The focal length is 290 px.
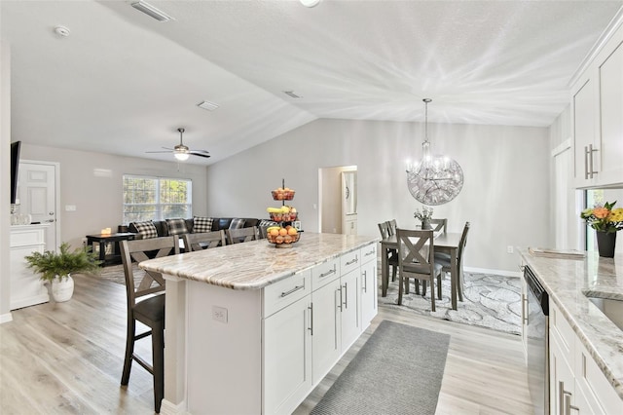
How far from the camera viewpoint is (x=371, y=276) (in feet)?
9.60

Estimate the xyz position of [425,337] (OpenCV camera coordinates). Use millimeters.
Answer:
(1104, 1254, 2816)

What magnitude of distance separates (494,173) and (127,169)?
25.5 feet

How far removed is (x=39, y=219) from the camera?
17.8 ft

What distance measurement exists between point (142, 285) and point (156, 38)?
2.71 meters

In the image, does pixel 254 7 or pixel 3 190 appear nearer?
pixel 254 7

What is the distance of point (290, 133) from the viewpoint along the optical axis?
24.4 ft

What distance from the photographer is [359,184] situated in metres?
6.39

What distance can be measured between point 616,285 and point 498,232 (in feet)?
13.7

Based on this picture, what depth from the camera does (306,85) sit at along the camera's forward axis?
4.21m

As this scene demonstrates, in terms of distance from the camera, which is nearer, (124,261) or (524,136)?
(124,261)

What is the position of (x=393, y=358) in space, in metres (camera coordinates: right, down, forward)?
(0.69, 1.27, 2.45)

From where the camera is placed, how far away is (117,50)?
10.8 ft

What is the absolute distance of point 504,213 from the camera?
16.7ft

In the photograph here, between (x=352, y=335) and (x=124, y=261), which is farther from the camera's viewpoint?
(x=352, y=335)

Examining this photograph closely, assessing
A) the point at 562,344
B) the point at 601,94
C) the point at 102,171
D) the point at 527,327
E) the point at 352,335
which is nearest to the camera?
the point at 562,344

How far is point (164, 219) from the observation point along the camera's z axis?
309 inches

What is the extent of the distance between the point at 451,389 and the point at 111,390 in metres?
2.40

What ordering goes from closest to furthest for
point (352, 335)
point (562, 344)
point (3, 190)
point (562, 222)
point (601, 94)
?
1. point (562, 344)
2. point (601, 94)
3. point (352, 335)
4. point (3, 190)
5. point (562, 222)

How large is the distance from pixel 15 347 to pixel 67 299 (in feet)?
4.23

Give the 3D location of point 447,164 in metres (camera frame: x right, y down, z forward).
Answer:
(2.54, -0.81, 5.45)

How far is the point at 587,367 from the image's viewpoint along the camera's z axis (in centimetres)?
92

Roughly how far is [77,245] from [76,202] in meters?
0.88
